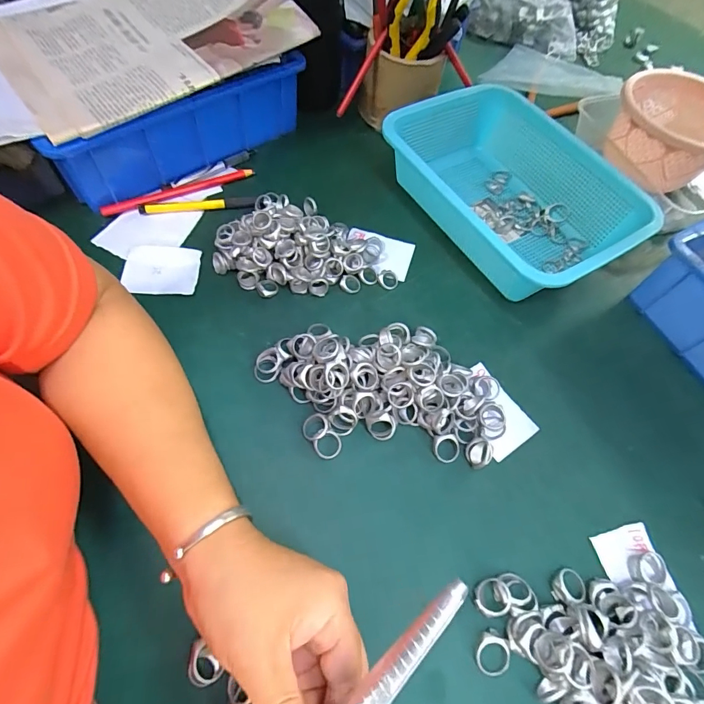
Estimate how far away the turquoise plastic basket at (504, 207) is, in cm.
45.9
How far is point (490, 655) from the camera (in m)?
0.274
